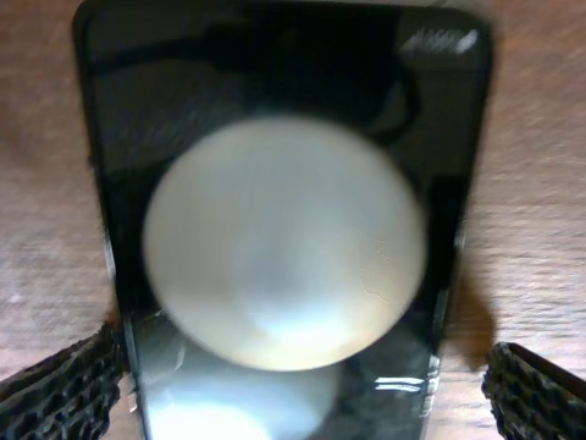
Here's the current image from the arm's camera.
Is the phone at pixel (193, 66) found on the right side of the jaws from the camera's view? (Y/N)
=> N
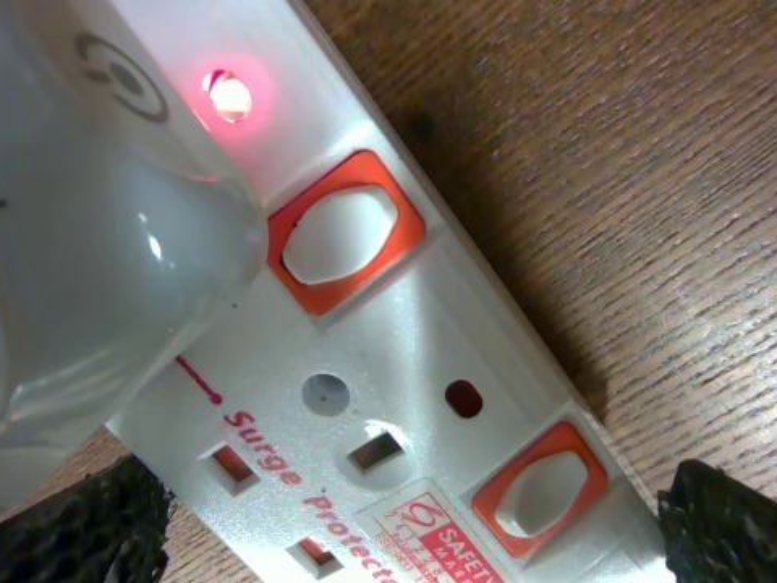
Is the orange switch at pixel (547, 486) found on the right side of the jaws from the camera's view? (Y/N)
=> Y
